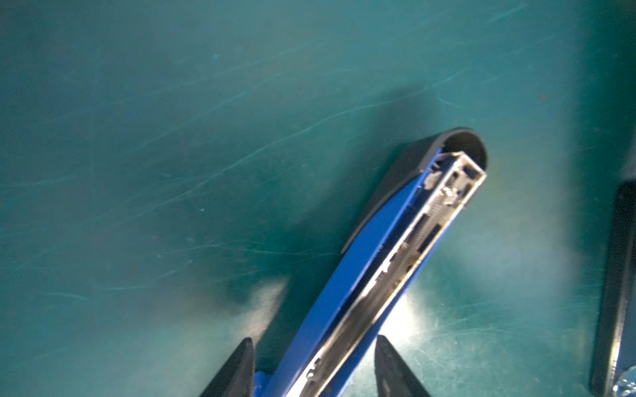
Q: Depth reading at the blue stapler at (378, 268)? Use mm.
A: The depth is 88 mm.
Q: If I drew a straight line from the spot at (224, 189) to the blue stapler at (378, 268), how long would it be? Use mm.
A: Somewhere around 72 mm.
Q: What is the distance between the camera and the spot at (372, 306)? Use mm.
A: Roughly 91 mm from the viewpoint.
